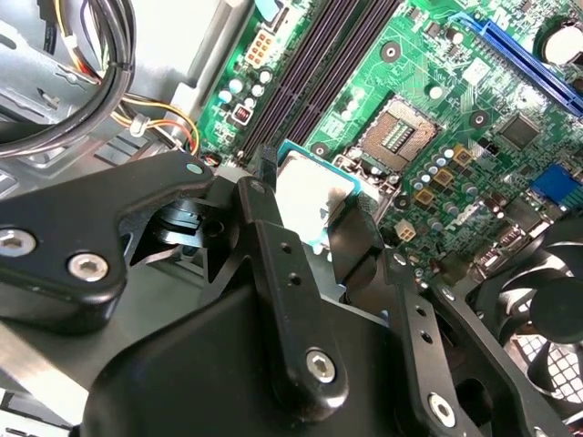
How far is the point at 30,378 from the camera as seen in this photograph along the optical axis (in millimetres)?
62

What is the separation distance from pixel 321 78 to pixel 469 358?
17.5 cm

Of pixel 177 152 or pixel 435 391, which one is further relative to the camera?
pixel 177 152

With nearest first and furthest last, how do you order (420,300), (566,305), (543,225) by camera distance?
(420,300) < (566,305) < (543,225)

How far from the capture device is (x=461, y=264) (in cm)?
27.9

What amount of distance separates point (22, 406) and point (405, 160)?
0.257 metres

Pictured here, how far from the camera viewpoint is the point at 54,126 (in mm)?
166

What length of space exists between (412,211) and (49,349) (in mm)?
251

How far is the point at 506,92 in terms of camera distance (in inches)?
8.84

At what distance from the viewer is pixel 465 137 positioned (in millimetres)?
241

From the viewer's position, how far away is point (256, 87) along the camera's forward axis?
21.7 cm

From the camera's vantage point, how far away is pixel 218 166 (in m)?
0.254

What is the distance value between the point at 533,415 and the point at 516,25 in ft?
0.692

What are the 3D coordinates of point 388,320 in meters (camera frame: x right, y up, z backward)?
(0.027, -0.028, -0.097)

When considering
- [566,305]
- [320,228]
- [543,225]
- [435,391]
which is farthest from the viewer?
[543,225]

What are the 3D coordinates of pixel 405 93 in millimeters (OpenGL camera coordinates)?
(73, 78, -227)

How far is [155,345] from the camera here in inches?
2.37

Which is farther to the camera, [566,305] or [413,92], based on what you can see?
[413,92]

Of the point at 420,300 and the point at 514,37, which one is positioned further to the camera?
the point at 514,37

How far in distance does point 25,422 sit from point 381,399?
17.9 centimetres

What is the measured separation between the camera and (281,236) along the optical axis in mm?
93

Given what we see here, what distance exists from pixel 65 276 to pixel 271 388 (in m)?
0.041

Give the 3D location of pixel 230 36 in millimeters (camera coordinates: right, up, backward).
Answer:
(-37, 111, -222)
